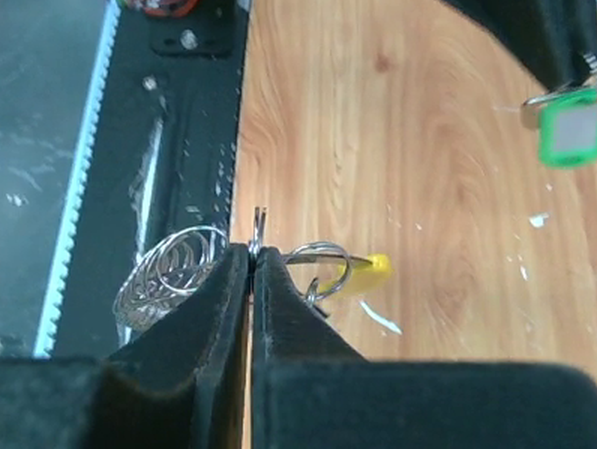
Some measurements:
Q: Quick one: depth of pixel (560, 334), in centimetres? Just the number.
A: 40.3
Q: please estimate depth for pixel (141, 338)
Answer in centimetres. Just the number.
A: 8.8
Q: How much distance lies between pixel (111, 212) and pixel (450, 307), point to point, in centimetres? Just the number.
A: 25.9
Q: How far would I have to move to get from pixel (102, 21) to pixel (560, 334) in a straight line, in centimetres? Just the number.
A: 44.8
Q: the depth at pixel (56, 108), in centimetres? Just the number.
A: 47.9
